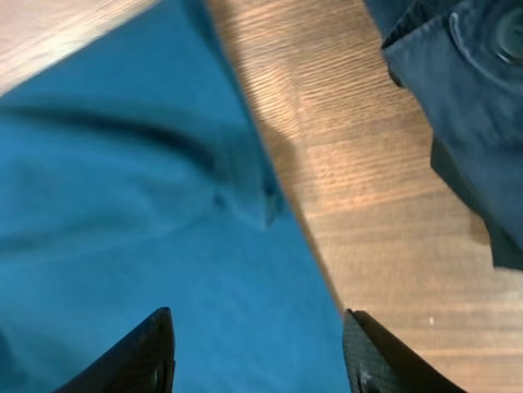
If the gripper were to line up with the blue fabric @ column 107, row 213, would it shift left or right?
For the blue fabric @ column 107, row 213, it's left.
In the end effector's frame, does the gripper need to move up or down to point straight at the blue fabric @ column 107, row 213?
The gripper should go down.
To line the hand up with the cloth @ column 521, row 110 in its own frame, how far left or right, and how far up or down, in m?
Go 0.070 m right and 0.052 m up.
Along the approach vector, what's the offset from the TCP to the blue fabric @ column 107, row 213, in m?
0.188 m forward.
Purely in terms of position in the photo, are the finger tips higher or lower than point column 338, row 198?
In the photo, the finger tips appear lower than point column 338, row 198.
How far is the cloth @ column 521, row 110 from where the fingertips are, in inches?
Around 3.6 in to the cloth @ column 521, row 110.
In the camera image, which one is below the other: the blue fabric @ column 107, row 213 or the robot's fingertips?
The robot's fingertips appear below the blue fabric @ column 107, row 213 in the camera image.
